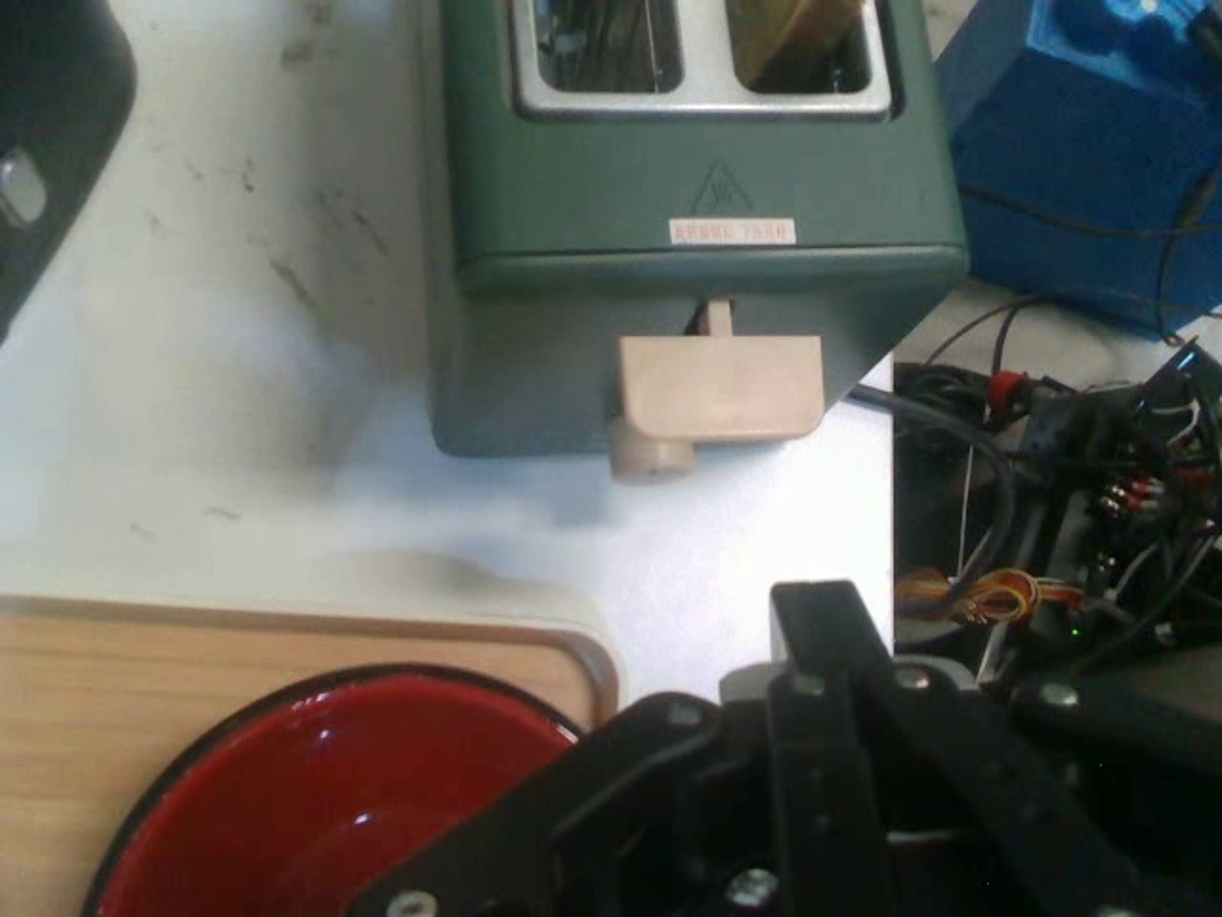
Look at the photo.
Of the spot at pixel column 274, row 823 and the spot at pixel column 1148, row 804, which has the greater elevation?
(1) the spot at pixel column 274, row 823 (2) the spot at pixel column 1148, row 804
2
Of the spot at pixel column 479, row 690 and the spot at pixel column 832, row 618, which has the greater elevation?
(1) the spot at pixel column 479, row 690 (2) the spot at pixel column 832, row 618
2
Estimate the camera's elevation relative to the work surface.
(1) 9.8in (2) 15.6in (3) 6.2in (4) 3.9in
2
